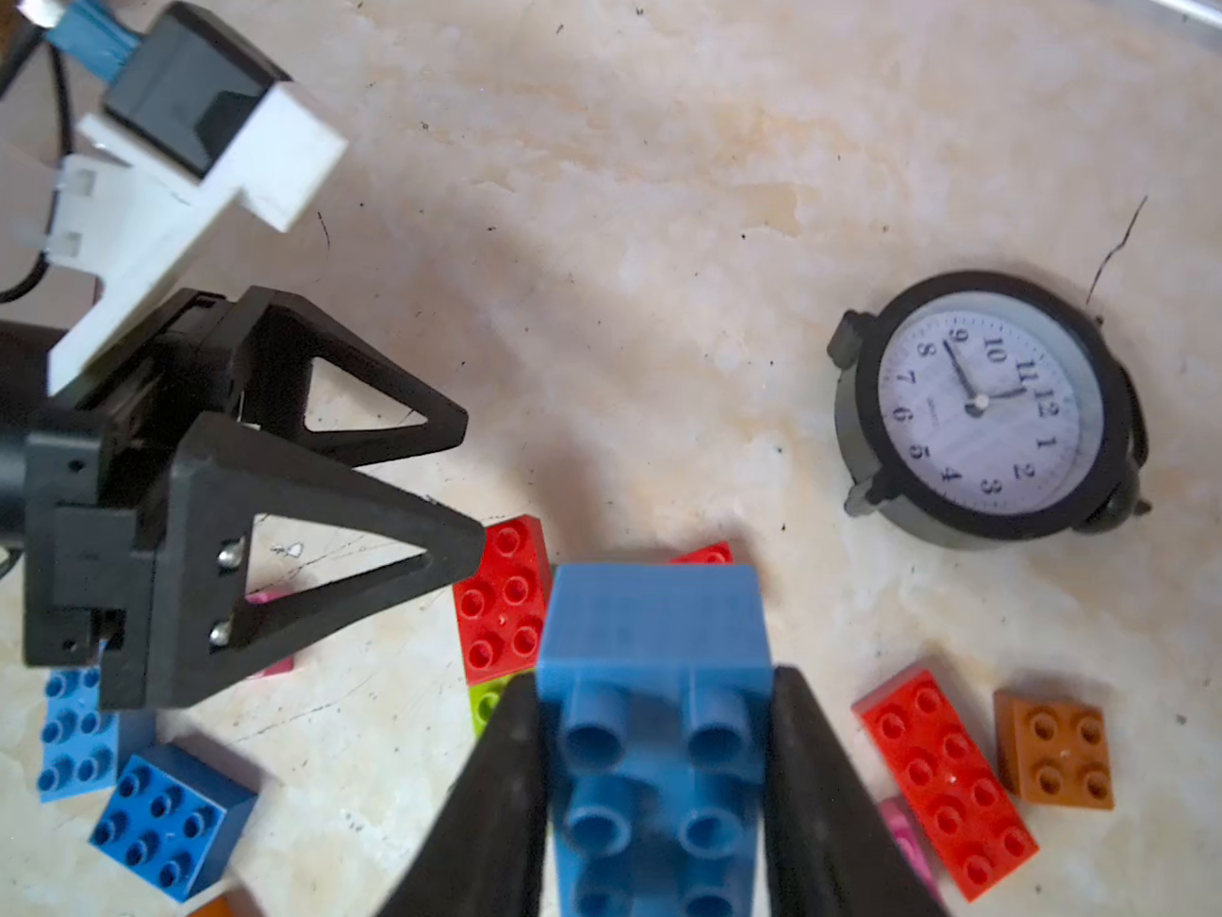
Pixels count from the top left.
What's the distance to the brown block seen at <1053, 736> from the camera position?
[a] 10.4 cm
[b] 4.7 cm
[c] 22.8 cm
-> c
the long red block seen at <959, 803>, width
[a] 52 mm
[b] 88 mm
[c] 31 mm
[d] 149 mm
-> c
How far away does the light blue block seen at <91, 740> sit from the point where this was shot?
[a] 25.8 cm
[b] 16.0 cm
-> a
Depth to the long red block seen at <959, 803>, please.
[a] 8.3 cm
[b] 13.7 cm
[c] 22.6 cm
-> c
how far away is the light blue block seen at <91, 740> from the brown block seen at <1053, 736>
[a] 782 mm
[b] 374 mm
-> b
